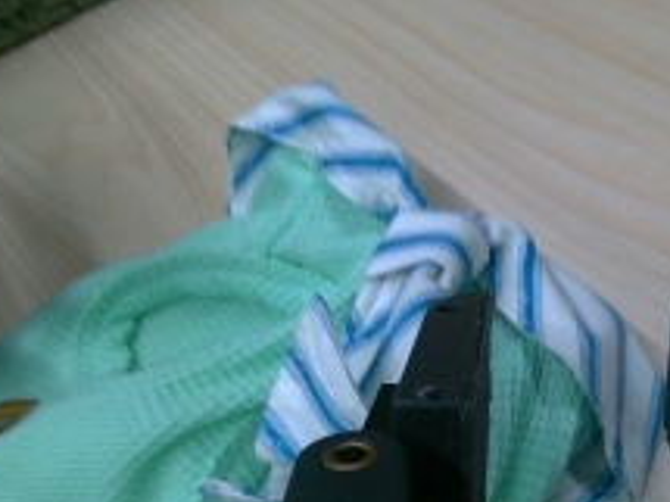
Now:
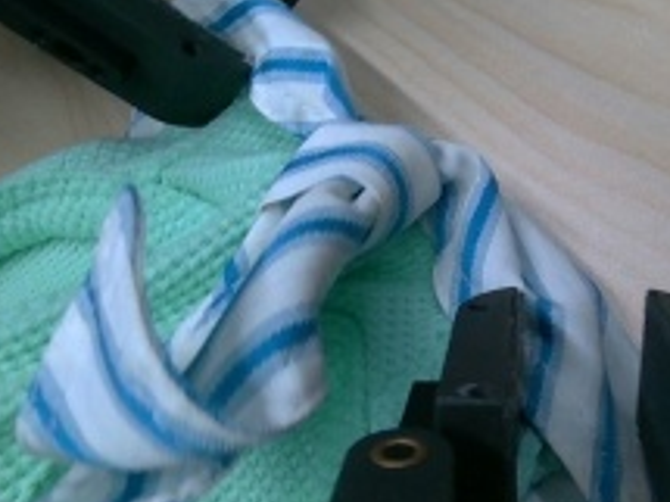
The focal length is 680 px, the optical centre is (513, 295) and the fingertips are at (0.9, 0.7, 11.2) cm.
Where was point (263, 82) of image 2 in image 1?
[348, 175]
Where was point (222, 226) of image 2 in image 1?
[330, 289]
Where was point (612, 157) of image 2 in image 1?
[614, 237]
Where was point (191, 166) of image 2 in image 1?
[294, 243]
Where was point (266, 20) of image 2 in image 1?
[340, 124]
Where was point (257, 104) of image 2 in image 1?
[344, 192]
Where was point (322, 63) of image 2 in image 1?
[395, 162]
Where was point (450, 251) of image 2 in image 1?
[504, 299]
